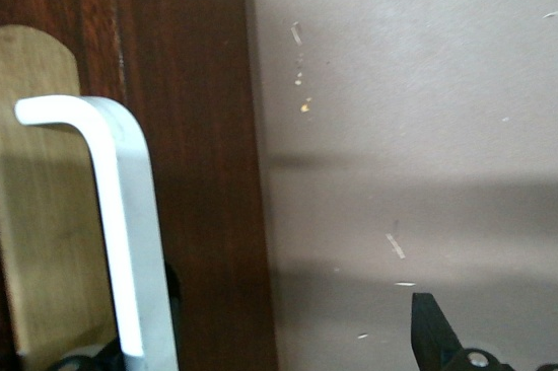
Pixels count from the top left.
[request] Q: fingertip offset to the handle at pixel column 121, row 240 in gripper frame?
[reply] Left: 0.04 metres, up: 0.04 metres and back: 0.05 metres
